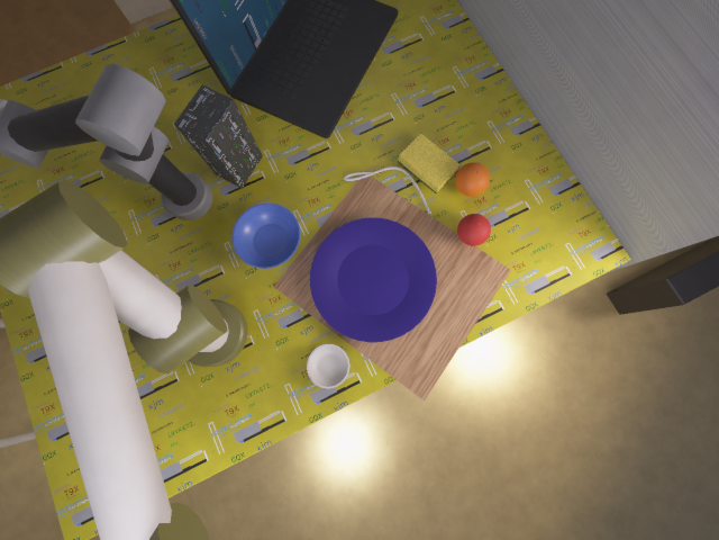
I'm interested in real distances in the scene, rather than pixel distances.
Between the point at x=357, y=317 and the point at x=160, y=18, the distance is 1890 mm.
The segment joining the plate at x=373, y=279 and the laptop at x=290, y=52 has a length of 538 mm.
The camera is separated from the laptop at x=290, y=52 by 828 mm.
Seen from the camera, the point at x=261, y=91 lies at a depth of 809 mm.
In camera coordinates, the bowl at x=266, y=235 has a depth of 747 mm.
